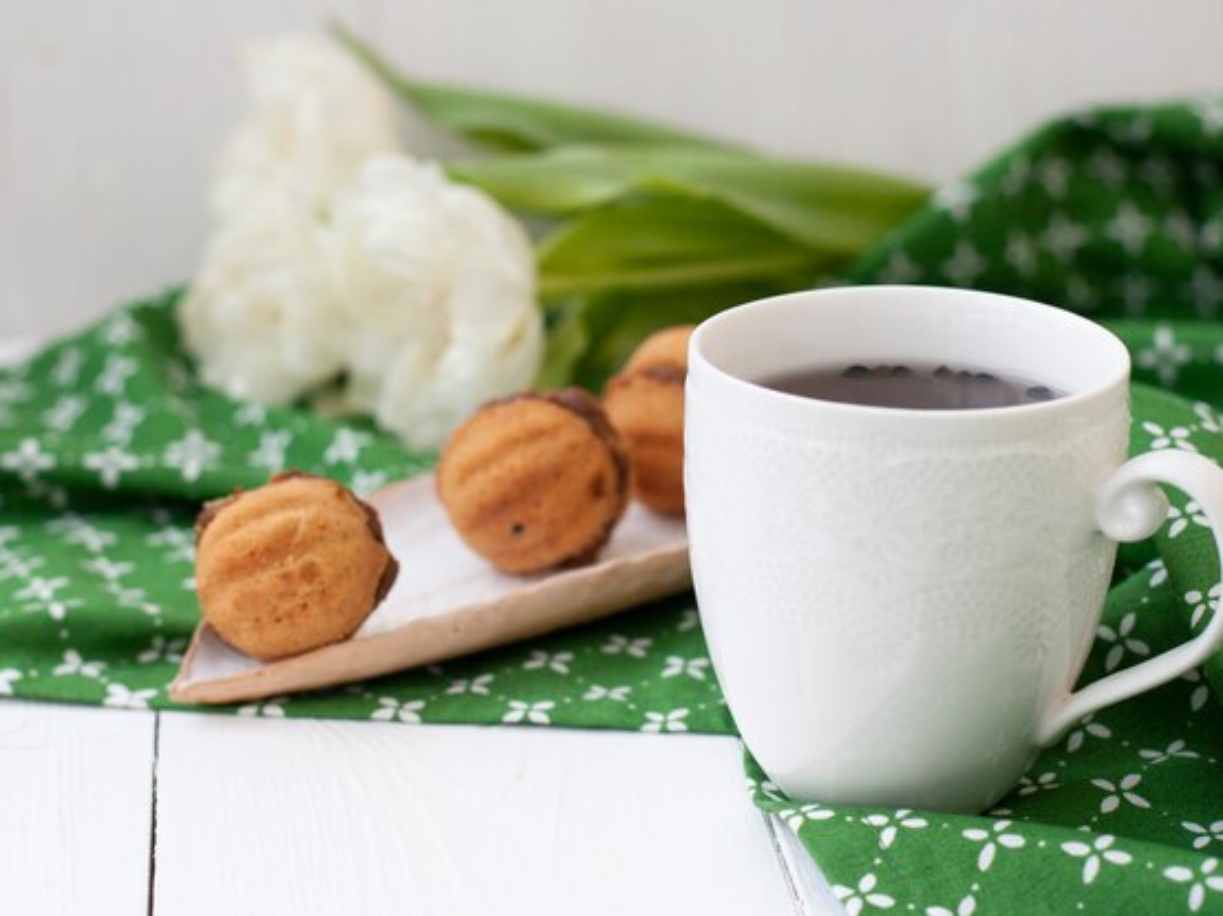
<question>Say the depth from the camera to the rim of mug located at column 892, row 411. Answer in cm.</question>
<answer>approximately 47.4 centimeters</answer>
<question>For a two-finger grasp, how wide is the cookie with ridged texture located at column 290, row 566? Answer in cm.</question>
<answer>approximately 4.2 centimeters</answer>
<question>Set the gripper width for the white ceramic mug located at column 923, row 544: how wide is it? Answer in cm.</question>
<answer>approximately 9.8 centimeters</answer>
